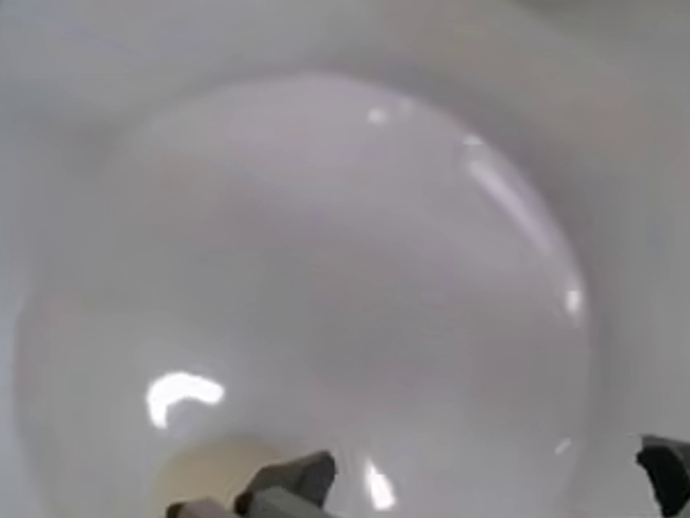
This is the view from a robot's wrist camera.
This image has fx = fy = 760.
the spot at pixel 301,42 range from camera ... 44.7 centimetres
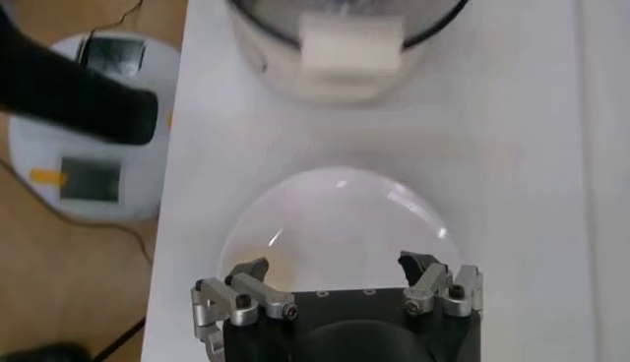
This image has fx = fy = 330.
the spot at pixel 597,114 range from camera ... 48.4 centimetres
